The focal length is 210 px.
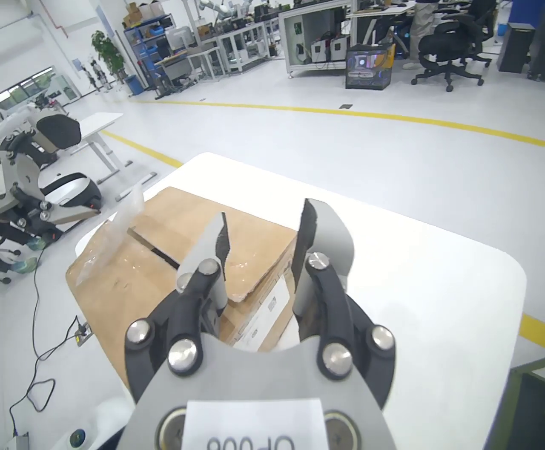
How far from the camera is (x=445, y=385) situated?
0.784 ft

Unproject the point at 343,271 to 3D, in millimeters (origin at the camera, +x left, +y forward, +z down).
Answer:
(-36, 93, 24)

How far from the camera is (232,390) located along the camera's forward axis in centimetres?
5.1

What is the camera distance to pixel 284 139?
2.002 m

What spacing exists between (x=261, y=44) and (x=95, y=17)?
13.924ft

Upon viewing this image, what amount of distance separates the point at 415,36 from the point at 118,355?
3601 millimetres

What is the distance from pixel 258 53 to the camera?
457.2 cm

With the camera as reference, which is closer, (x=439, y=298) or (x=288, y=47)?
(x=439, y=298)

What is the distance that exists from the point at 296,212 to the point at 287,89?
3.107 metres

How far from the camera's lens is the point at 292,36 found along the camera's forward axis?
2.966 m

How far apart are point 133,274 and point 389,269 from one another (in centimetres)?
41.3

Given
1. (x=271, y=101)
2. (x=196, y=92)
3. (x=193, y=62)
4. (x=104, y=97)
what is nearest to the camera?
(x=271, y=101)

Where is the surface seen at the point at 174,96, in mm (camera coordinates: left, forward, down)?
(1957, 4377, -2682)

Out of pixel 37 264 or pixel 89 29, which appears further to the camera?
pixel 89 29

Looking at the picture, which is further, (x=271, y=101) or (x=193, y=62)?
(x=193, y=62)

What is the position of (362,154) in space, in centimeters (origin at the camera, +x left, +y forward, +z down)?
(-76.7, 157.2, -50.4)

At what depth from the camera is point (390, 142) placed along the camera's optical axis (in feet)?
5.192

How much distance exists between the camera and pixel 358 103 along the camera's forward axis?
215.6 centimetres

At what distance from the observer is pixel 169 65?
4435 millimetres

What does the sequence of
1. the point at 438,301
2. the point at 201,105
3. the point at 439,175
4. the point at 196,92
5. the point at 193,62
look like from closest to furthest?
the point at 438,301
the point at 439,175
the point at 201,105
the point at 196,92
the point at 193,62

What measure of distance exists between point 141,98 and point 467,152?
21.284ft

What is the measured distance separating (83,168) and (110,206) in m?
1.431

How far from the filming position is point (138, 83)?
16.707 ft
